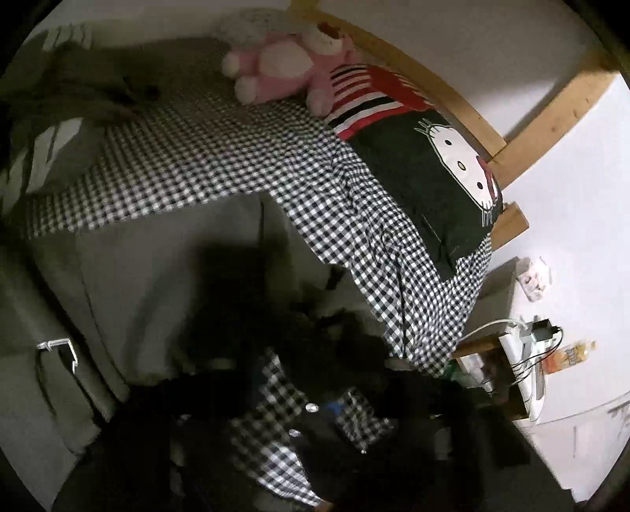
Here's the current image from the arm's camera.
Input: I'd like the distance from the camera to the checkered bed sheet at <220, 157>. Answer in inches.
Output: It's 12.3 inches away.
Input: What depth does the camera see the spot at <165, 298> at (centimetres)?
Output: That's 18.4 centimetres.
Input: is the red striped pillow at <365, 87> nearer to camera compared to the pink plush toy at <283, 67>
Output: No.
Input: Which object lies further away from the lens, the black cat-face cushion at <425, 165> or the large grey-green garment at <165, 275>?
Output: I think the black cat-face cushion.
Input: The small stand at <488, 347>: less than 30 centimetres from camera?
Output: No.
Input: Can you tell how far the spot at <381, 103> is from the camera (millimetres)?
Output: The spot at <381, 103> sits about 485 millimetres away.
